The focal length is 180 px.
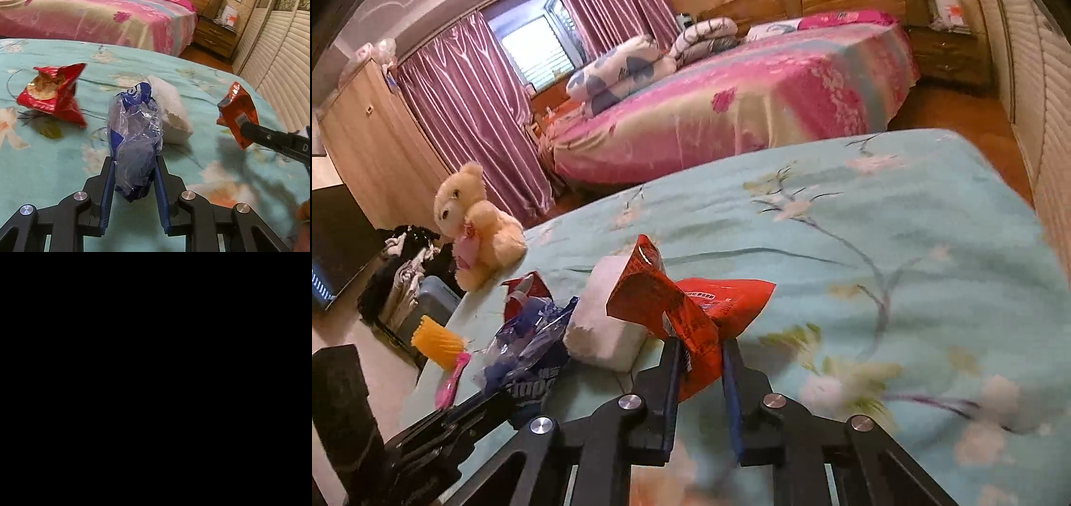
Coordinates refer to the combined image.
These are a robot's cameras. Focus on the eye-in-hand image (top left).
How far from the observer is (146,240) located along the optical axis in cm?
13.5

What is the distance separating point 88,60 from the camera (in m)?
0.298

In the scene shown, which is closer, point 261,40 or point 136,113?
point 136,113

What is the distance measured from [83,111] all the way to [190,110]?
6.22 inches

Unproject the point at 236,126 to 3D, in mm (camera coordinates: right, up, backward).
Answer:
(96, -1, -205)

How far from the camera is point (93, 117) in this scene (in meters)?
0.211

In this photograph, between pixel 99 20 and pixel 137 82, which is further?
pixel 99 20

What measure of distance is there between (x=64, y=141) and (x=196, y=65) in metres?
0.357

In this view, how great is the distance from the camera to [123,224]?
0.138 m

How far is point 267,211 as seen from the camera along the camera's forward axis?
7.43 inches

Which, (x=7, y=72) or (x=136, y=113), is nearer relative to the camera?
(x=136, y=113)

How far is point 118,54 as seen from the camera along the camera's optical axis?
0.345 meters

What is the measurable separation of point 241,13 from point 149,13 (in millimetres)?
1801

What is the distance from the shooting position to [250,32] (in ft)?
5.400

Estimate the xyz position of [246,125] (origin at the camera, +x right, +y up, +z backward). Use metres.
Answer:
(0.104, 0.000, -0.193)

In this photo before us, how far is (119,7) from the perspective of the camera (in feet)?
2.078

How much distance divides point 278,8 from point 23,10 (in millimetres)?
1850
